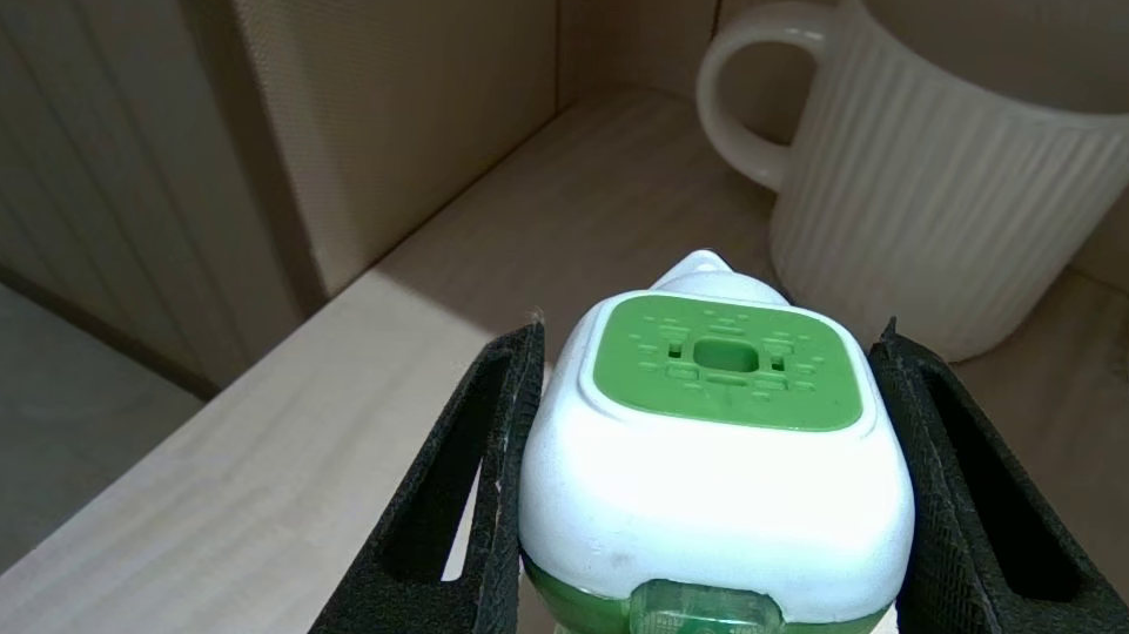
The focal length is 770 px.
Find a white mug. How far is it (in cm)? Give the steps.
Pixel: (1006, 73)
Edges: (777, 3), (1084, 239)
Span in the image = √((1084 − 777)² + (239 − 3)²) = 387 px
Real span ≈ 10.7 cm
Distance from the camera = focal length × real span / span in the image = 770 × 10.7 / 387 = 21.3 cm
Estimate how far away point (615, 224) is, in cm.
26.2
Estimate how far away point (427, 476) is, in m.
0.098
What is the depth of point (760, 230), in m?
0.266
